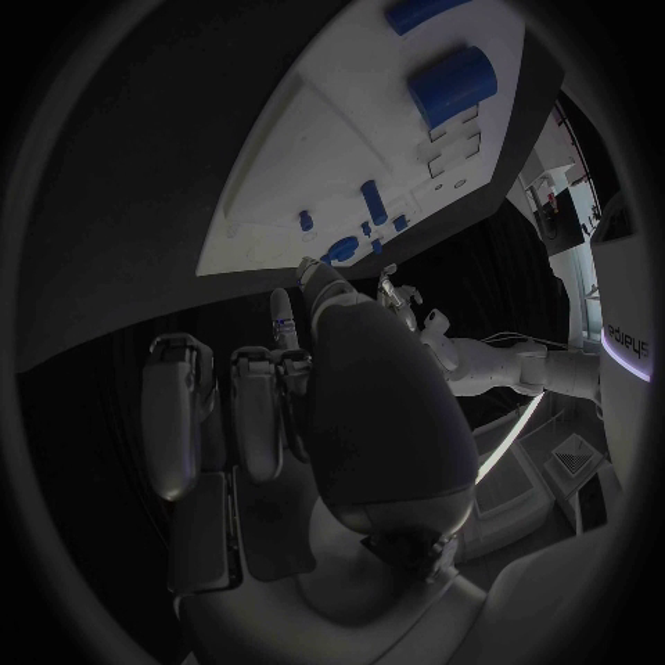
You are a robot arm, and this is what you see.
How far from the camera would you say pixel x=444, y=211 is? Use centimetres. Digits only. 35.3
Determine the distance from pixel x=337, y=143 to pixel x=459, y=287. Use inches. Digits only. 48.2
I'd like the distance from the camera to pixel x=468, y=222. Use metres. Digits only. 0.502
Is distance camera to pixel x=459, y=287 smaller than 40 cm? No.
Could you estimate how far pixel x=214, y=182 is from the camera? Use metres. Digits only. 0.118
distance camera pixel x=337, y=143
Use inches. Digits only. 4.5
